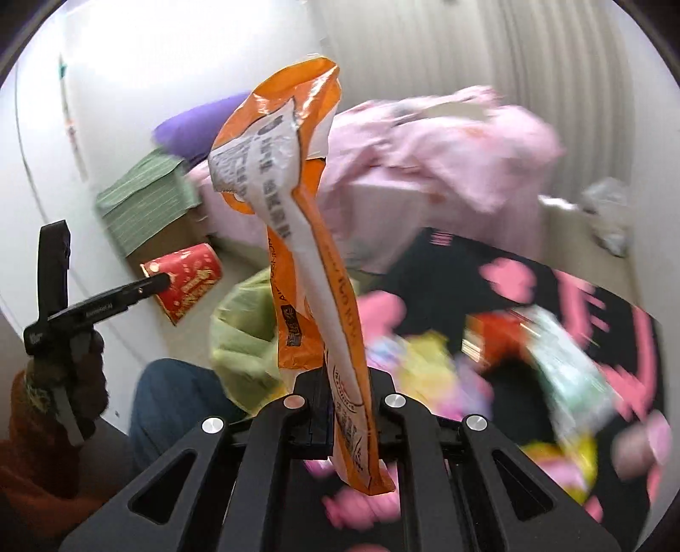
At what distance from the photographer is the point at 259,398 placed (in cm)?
32.0

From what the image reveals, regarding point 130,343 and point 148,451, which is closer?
point 148,451

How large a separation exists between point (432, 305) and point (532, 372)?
0.156m

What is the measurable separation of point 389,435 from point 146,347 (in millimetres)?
1058

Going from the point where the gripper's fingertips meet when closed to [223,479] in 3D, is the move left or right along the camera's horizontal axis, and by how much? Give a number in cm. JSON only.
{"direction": "left", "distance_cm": 3.2}

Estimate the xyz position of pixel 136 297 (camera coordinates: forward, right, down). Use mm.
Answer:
(190, -190, 12)

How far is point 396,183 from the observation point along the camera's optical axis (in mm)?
517

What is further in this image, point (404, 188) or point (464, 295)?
point (404, 188)

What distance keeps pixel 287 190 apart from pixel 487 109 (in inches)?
33.37

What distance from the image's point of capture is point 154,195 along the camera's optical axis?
123.4cm

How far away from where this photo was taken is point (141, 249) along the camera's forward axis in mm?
1488

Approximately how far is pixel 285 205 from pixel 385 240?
1.913 feet

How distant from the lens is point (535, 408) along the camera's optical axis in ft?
0.647

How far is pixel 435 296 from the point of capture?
13.21 inches

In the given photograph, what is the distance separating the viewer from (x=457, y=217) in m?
0.447

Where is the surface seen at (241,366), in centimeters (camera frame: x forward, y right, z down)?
(32.2, -13.2, 10.9)

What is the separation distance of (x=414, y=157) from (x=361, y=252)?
306 mm

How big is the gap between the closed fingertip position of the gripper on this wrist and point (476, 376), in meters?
0.178

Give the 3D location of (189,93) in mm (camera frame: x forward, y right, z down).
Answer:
(1378, -1173, -1491)

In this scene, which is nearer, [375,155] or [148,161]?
[375,155]

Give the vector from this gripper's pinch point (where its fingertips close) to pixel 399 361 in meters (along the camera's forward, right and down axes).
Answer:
(0.111, 0.055, 0.036)

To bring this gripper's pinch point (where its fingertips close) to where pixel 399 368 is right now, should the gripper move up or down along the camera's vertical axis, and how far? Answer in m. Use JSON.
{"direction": "down", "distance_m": 0.043}

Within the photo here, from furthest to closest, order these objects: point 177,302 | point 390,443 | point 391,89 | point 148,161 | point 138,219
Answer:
point 391,89 → point 148,161 → point 138,219 → point 177,302 → point 390,443

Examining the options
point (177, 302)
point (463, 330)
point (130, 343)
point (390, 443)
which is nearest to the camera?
point (390, 443)

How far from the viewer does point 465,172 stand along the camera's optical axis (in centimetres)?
36.8

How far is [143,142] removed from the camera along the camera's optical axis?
51.11 inches

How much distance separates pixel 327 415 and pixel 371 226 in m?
0.582
